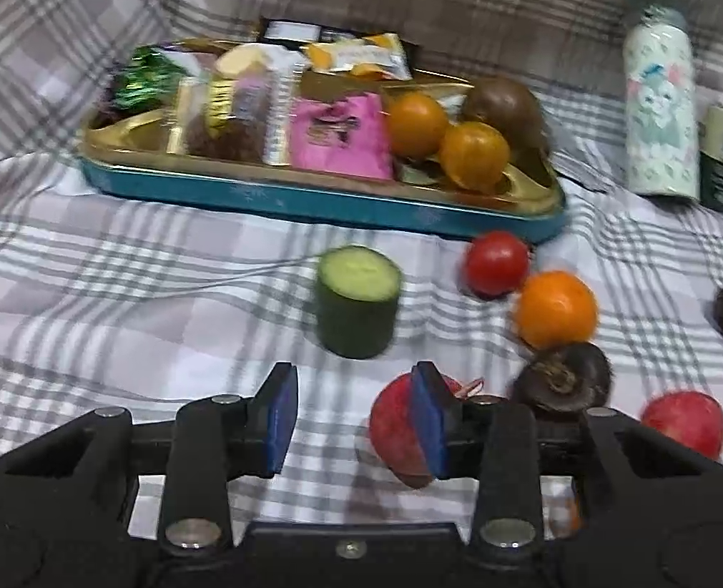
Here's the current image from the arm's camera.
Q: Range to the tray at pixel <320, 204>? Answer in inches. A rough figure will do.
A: 11 in
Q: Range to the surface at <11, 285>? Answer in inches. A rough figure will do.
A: 9 in
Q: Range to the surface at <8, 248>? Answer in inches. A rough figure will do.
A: 10 in
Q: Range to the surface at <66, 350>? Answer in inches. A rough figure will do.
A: 8 in
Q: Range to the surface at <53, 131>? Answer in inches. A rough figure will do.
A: 12 in
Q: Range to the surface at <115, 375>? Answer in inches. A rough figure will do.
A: 8 in
